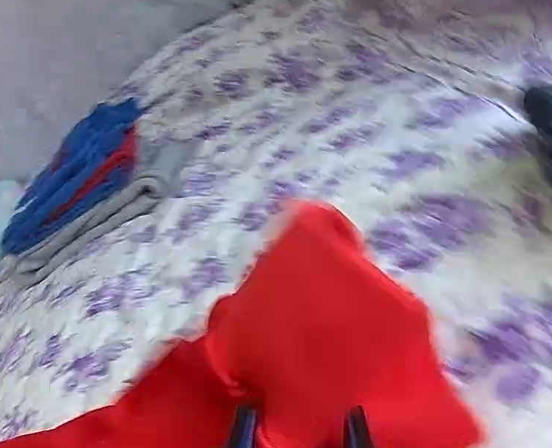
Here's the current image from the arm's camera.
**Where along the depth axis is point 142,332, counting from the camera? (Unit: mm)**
~290 mm

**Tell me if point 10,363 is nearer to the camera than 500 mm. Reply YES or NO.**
YES

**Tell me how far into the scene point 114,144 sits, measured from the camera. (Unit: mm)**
~525 mm

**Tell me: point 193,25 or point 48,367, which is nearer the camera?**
point 48,367

